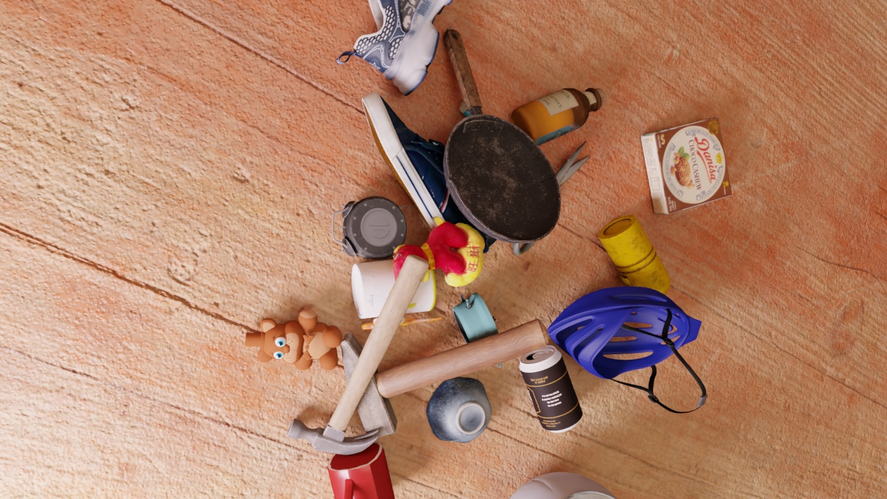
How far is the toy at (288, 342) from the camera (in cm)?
88.7
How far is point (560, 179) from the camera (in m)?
1.020
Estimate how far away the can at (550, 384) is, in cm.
103.6
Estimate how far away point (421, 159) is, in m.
0.866
